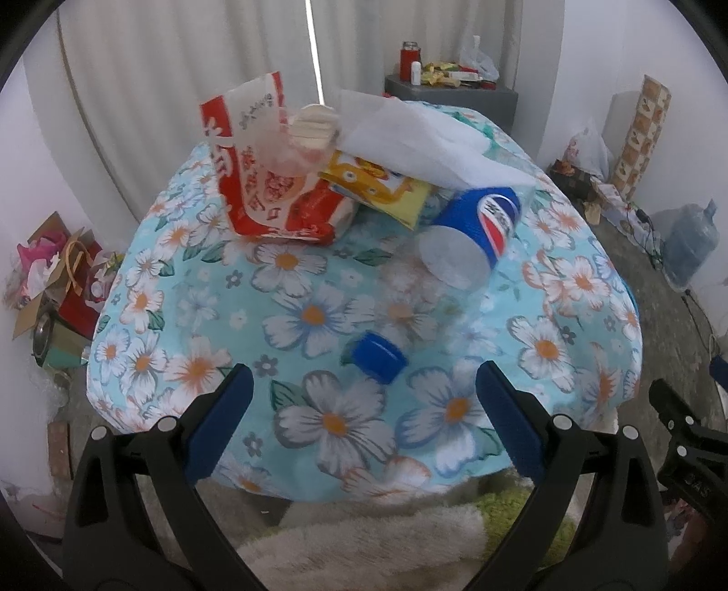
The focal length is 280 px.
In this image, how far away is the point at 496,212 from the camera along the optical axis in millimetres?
182

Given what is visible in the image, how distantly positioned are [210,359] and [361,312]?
0.12m

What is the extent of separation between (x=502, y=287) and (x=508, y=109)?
123.5 centimetres

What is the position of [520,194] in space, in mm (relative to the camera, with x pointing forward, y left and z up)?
(199, -131, 79)

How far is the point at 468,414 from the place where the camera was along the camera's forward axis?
150mm

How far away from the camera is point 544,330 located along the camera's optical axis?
0.19 m

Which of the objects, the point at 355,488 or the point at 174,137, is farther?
the point at 174,137

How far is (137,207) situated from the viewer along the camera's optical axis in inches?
40.97

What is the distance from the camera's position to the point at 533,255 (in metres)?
0.23

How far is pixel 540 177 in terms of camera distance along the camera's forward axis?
0.33 metres

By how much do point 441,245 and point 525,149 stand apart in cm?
144.0

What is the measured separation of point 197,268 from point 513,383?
289 millimetres

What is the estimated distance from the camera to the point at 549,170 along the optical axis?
1.12 m

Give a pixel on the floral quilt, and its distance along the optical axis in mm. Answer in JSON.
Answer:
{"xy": [191, 291], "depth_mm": 225}

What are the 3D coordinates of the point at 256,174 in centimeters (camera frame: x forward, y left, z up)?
(24.6, 10.8, 11.3)

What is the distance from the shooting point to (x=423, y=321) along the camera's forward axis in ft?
0.66

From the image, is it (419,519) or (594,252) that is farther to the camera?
(594,252)

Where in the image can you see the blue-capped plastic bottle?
[437, 277]

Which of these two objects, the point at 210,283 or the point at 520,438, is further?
the point at 210,283
